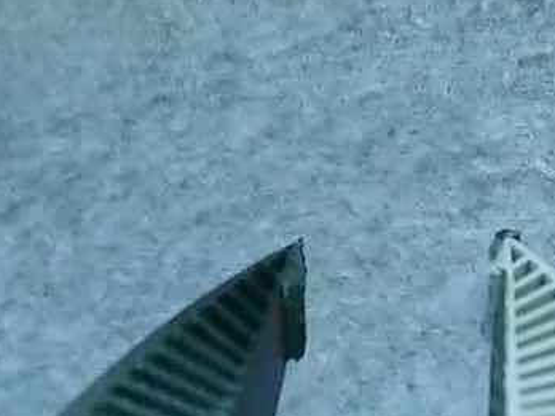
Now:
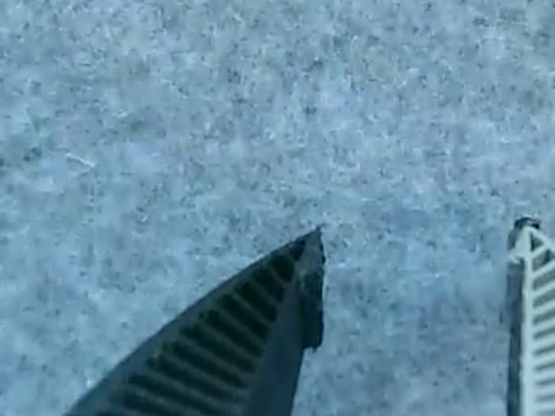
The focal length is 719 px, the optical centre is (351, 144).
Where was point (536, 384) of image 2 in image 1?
on the gripper
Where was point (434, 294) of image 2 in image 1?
out of view
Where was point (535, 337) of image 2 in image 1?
on the gripper
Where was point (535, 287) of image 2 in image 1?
on the gripper
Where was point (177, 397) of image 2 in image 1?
on the gripper
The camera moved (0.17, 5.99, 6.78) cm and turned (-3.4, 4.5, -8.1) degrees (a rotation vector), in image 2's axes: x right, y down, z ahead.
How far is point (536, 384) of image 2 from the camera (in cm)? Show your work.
In image 1: it moves with the camera, so can't triangulate
Depth by eye ≈ 8.9 cm
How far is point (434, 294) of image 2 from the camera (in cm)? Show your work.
In image 1: out of view, so can't triangulate
Depth by eye ≈ 12.4 cm
